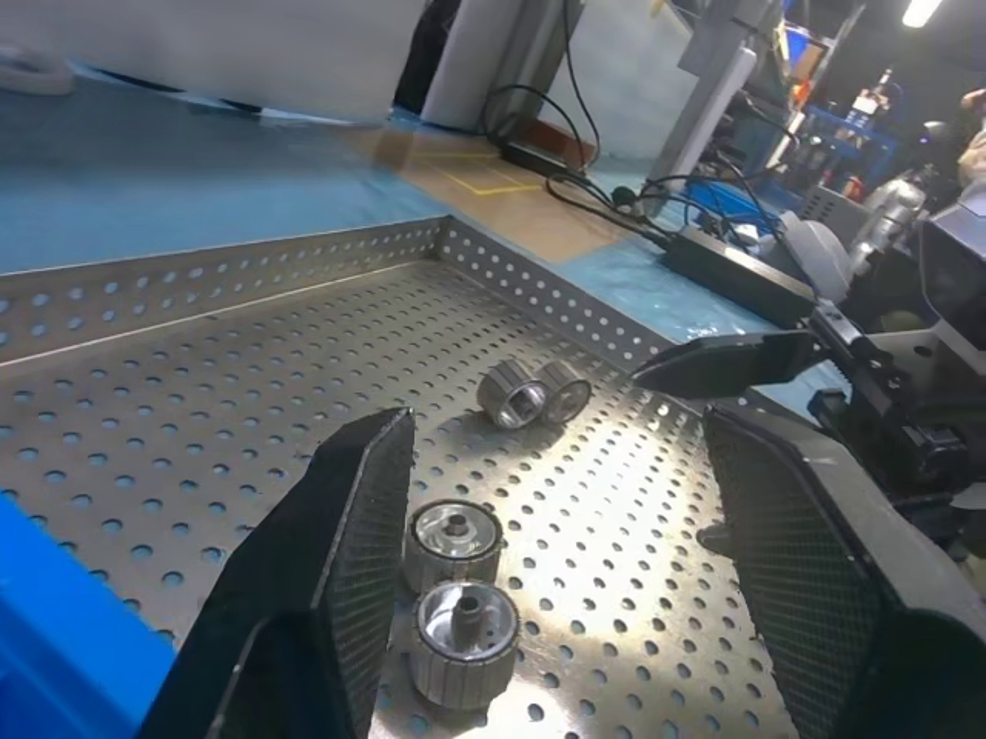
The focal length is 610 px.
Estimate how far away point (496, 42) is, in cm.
95.9
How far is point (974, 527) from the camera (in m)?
0.184
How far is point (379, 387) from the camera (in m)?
0.321
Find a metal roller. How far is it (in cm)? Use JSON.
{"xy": [467, 624], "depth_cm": 18.9}
